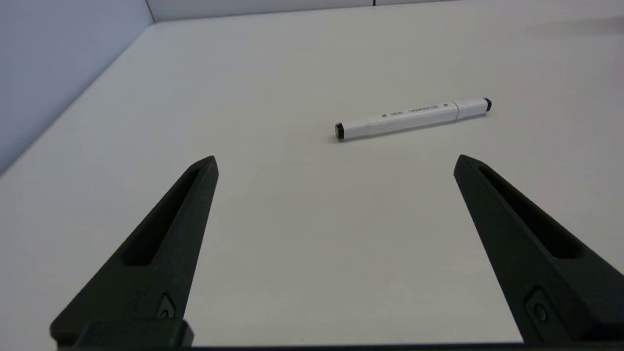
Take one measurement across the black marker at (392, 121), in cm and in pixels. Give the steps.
Actual span ≈ 15.6 cm
Opposite edges: (335, 132), (491, 104)
Span in pixels = sqrt((491 - 335)^2 + (132 - 104)^2) = 158 px
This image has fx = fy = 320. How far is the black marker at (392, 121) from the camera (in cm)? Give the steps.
Depth = focal length * actual span / span in pixels = 320 * 15.6 / 158 = 31.6 cm
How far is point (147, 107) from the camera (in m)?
0.361
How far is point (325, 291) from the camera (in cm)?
18.7
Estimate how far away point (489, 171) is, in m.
0.105
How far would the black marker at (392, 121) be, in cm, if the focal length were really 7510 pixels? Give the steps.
Depth = focal length * actual span / span in pixels = 7510 * 15.6 / 158 = 741.5 cm
